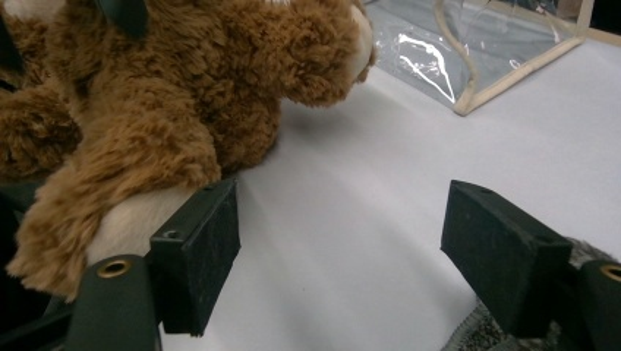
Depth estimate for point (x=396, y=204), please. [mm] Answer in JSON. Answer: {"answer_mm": 203}
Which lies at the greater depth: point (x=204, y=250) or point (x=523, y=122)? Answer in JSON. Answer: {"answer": "point (x=523, y=122)"}
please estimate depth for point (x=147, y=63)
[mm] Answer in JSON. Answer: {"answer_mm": 164}
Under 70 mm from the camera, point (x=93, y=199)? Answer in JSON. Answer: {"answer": false}
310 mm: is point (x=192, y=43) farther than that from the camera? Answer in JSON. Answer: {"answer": false}
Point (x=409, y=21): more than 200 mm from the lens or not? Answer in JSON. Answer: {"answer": true}
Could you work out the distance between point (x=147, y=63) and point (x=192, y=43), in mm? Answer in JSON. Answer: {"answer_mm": 29}
